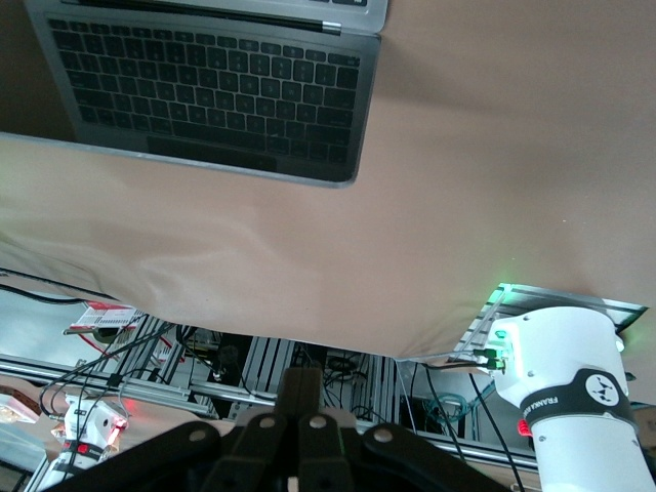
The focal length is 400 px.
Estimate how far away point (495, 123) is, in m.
0.361
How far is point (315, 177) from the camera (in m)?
0.407
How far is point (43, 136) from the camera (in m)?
0.414
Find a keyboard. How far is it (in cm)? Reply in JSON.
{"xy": [249, 94], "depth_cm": 36.3}
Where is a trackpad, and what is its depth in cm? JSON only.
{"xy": [169, 148], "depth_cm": 40.5}
